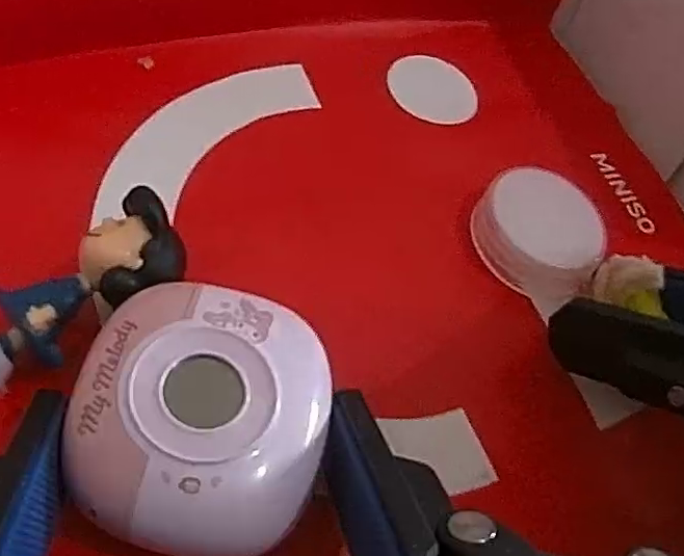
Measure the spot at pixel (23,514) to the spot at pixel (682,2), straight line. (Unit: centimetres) Looks like 24.6 cm.
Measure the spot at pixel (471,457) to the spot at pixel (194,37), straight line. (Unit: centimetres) Looks like 14.9 cm.
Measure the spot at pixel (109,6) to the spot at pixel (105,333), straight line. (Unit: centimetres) Looks like 11.1 cm.
